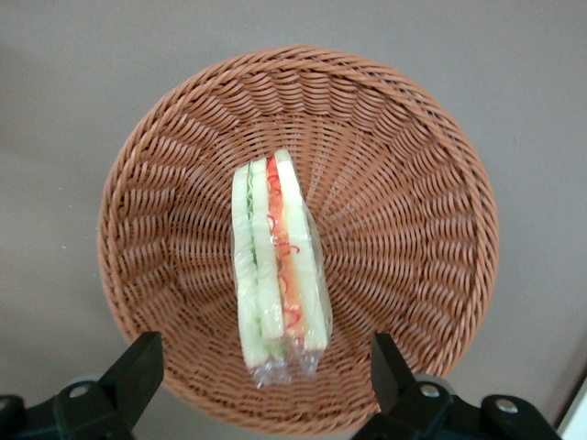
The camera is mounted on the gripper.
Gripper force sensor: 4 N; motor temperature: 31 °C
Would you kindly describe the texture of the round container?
It has a woven wicker texture with strands radiating out from the centre and a braided rim.

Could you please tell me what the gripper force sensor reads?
4 N

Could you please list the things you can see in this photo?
A wrapped sandwich, a round woven basket and two black gripper fingers are in view.

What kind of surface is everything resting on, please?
A plain grey surface

Relative to the gripper, how far over to the left or right is the sandwich seen at (278, 267)?
0.2cm right.

How far forward, along the gripper's axis, is the sandwich seen at (278, 267) from the tips of the jaws?
About 5.5cm.

